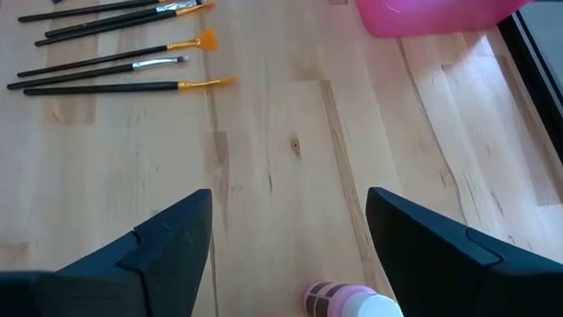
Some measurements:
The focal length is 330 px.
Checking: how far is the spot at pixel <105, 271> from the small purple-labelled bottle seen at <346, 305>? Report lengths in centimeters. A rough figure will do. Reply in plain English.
Just about 16 cm.
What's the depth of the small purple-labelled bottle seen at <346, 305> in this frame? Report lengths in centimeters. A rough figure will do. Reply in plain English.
Somewhere near 18 cm.
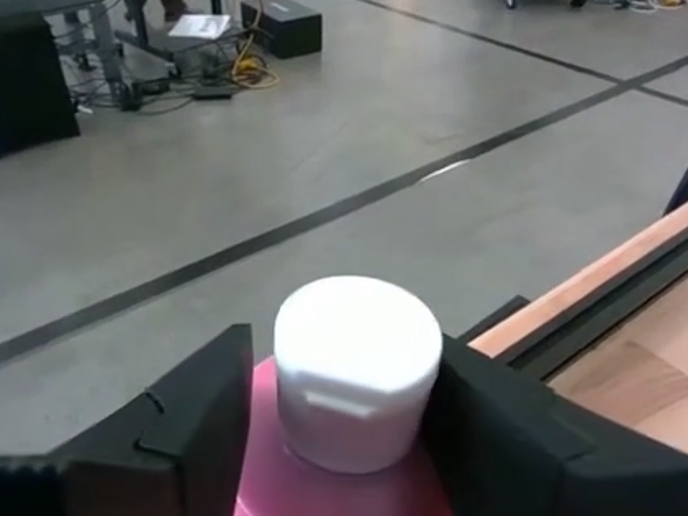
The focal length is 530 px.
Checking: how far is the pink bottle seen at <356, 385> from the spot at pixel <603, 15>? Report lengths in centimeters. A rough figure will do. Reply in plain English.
Just about 413 cm.
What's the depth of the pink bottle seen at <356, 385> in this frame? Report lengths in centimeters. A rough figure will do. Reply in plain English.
Somewhere near 8 cm.
